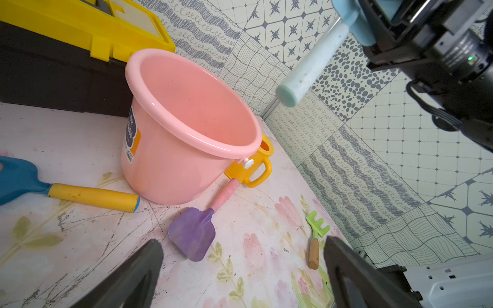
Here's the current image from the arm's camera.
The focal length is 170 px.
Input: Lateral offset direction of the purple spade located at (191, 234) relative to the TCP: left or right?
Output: left
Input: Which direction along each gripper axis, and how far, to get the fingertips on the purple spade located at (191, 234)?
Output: left: 3.5 inches, then down: 6.7 inches, then forward: 5.6 inches
